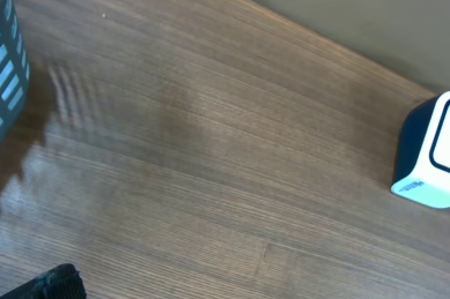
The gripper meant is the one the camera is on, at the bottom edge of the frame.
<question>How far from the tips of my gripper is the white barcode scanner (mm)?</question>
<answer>393 mm</answer>
